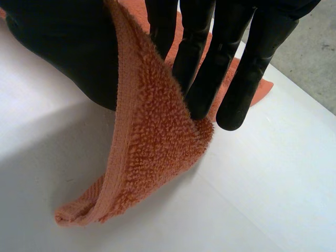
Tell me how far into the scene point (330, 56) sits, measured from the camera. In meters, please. It's 0.510 meters away.
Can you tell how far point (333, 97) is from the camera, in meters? Looks like 0.541 meters.
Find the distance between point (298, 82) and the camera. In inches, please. Estimated at 22.3 inches.
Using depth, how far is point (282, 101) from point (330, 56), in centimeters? roughly 25.2 centimeters
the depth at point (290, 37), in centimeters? 53.2 centimeters from the camera.
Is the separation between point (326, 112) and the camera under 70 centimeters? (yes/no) Yes.
